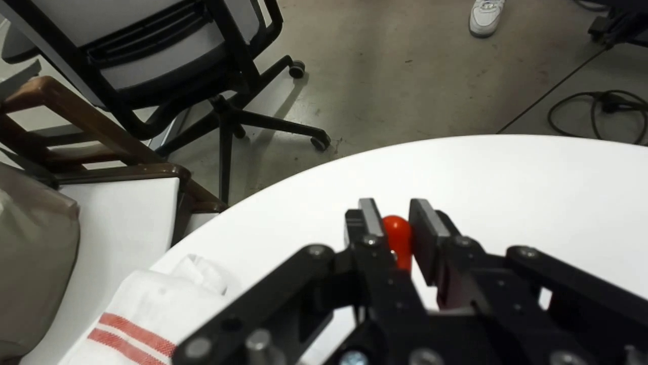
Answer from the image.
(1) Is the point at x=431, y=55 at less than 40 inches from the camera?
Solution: No
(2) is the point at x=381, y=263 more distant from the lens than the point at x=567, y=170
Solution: No
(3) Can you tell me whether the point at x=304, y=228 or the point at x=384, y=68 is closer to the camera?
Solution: The point at x=304, y=228
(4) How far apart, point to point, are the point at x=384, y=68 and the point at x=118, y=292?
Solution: ~53.3 inches
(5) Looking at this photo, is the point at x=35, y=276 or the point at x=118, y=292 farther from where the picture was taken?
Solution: The point at x=35, y=276
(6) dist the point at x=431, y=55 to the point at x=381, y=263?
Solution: ~59.7 inches
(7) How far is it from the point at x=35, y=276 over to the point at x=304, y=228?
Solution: ~19.1 inches
